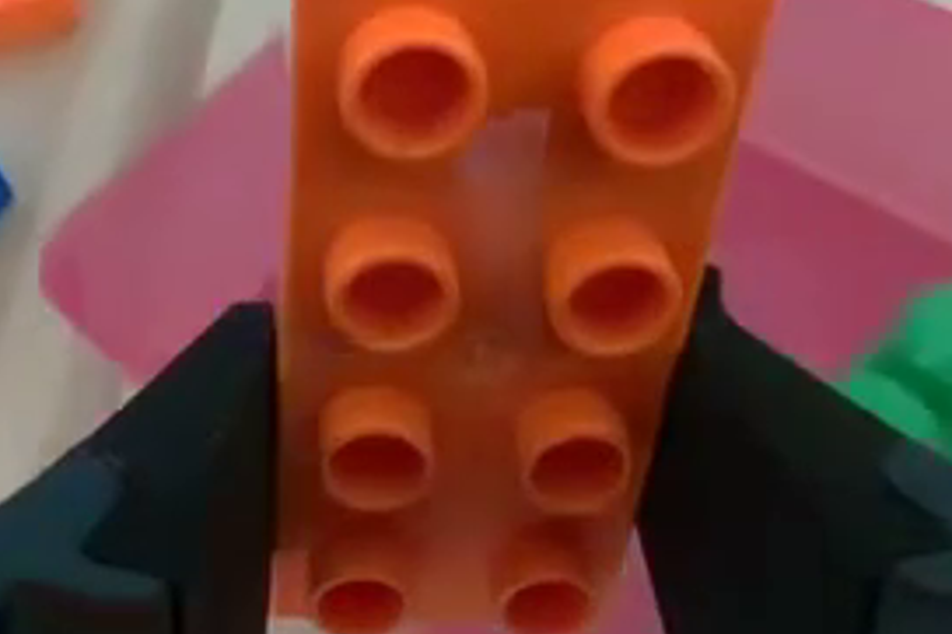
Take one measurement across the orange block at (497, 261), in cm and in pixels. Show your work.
Real size ≈ 3.2 cm
Opposite edges: (283, 252), (706, 270)
Size in pixels = √((706 − 283)² + (270 − 252)²) = 423 px
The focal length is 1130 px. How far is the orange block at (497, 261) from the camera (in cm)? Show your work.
Depth = focal length × real size / size in pixels = 1130 × 3.2 / 423 = 8.5 cm
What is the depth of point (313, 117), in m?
0.081
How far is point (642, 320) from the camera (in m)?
0.086
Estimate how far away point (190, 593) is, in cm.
6.5
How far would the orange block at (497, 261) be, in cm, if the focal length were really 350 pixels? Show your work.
Depth = focal length × real size / size in pixels = 350 × 3.2 / 423 = 2.6 cm
